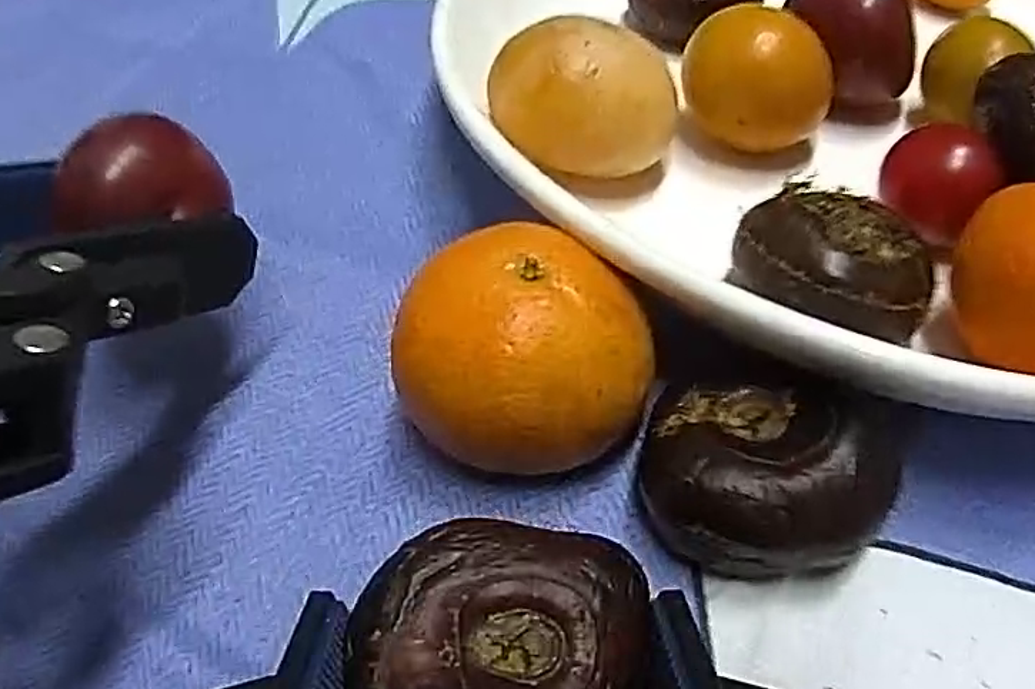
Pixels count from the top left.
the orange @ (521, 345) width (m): 0.045
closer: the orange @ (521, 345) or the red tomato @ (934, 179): orange
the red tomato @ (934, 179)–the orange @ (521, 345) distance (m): 0.099
